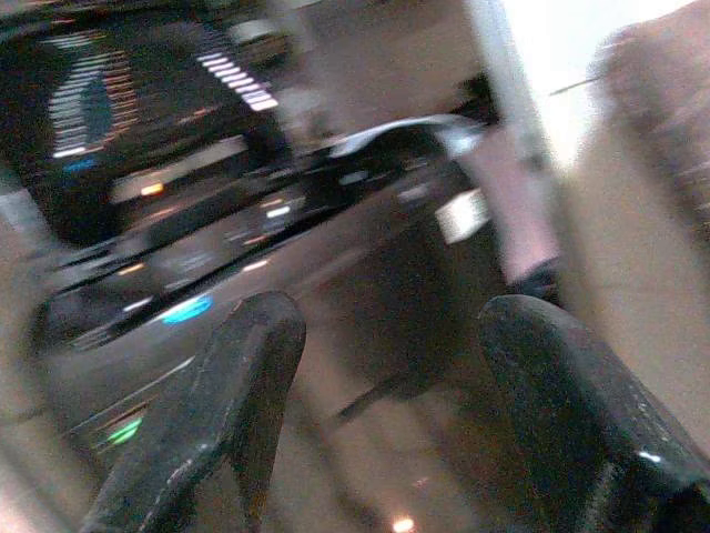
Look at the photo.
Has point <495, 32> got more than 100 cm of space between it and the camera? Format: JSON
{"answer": false}

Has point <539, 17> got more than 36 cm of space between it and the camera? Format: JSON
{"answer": true}

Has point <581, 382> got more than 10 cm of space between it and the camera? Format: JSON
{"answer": false}

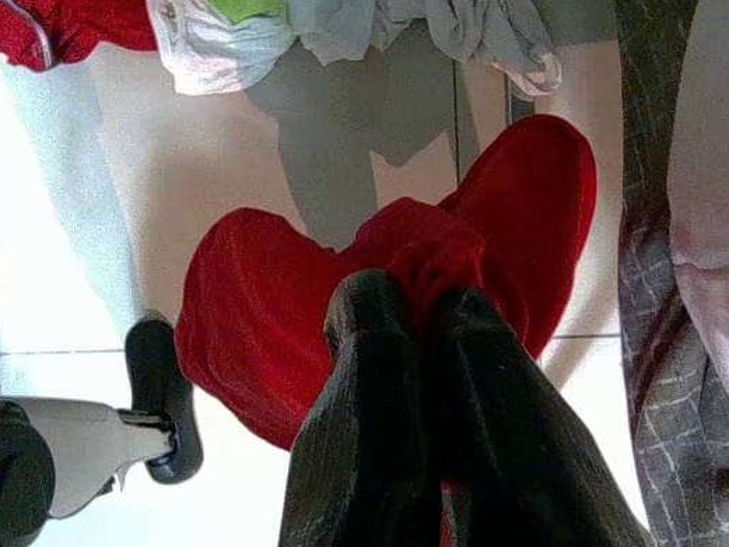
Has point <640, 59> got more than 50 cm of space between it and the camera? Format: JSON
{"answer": false}

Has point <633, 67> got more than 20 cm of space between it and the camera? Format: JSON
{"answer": true}

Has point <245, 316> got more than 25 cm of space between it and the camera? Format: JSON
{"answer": false}

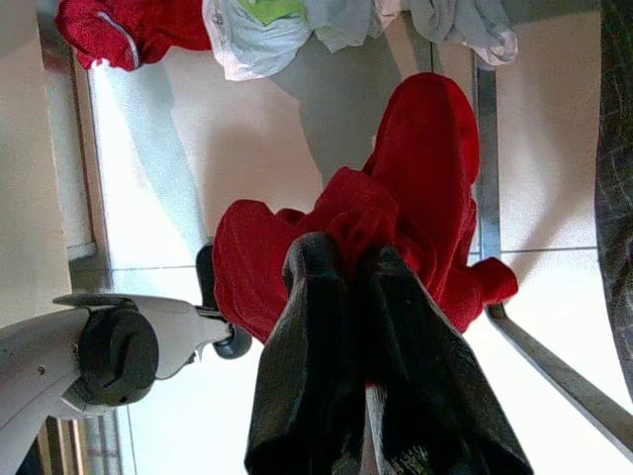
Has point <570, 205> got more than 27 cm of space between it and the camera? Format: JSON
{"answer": true}

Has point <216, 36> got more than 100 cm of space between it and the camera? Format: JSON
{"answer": false}

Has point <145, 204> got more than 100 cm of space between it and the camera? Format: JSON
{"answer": false}

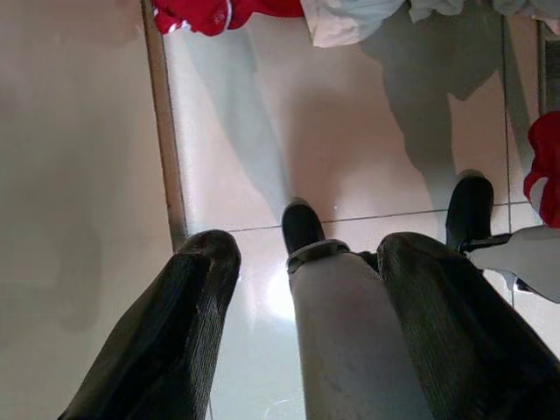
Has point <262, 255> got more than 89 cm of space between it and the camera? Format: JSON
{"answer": false}

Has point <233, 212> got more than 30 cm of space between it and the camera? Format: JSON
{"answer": true}

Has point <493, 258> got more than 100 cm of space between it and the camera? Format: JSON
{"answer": false}

